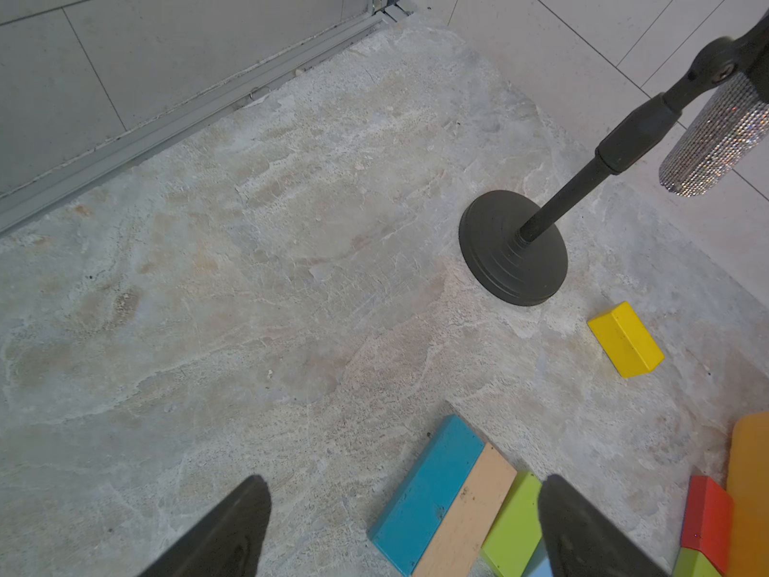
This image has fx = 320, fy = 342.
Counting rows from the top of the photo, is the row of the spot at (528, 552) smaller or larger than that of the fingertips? Larger.
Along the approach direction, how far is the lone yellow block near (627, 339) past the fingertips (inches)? Approx. 6.8 inches.
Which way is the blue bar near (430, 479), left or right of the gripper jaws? Right.
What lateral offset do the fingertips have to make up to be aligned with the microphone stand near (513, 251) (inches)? Right 3.7 inches.
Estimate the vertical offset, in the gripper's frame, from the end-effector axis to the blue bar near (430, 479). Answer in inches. Down 3.7 inches.
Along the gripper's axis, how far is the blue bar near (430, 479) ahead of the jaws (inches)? Approx. 2.7 inches.
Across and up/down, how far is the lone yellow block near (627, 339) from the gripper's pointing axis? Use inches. Right 7.5 inches, then down 2.6 inches.
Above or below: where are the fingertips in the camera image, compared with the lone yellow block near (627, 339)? Below.
